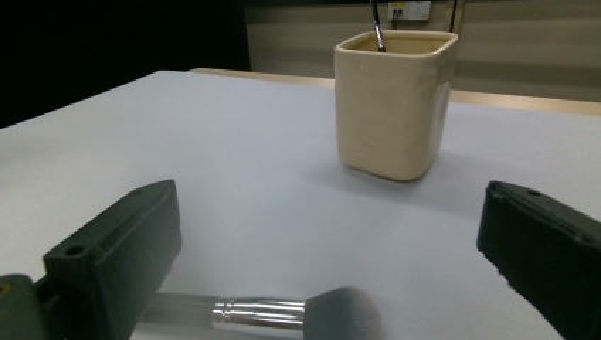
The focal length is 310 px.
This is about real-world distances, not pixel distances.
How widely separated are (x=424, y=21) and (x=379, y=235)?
4.521ft

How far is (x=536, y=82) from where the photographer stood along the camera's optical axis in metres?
1.236

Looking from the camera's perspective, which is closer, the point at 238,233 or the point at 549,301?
the point at 549,301

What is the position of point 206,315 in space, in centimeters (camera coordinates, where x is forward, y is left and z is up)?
(17.9, 5.5, -8.5)

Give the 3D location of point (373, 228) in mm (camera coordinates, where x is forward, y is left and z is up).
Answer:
(225, -54, -43)

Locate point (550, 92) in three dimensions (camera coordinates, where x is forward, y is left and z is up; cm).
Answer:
(122.9, -100.9, 30.8)

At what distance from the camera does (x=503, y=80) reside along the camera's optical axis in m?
1.291

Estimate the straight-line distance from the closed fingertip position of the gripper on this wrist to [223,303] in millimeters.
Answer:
103

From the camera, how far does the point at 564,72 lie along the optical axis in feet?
3.841

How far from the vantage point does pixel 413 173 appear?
0.255 metres

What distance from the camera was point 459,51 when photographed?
4.328 ft

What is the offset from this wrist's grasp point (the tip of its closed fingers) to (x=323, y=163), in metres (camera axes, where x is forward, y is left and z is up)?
(0.192, -0.015, 0.012)

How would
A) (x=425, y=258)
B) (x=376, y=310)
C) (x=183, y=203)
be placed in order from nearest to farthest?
(x=376, y=310) → (x=425, y=258) → (x=183, y=203)

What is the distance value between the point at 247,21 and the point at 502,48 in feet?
4.106

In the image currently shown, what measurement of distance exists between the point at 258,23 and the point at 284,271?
1.729 m

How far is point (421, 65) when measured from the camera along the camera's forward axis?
0.673 ft

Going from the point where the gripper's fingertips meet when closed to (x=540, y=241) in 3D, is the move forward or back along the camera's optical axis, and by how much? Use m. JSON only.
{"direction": "back", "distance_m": 0.048}

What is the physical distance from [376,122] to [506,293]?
0.457 feet

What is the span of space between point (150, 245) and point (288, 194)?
19.6 cm

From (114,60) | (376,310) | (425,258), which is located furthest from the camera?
(114,60)

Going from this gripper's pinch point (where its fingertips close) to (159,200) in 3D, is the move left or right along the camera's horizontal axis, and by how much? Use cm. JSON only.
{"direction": "left", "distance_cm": 4.4}

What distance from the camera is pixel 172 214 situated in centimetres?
8.3

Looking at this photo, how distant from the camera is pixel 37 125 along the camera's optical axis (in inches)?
18.47

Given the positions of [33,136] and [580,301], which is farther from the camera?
[33,136]

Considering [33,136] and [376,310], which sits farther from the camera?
[33,136]

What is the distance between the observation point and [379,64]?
0.713ft

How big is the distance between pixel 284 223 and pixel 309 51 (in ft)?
5.056
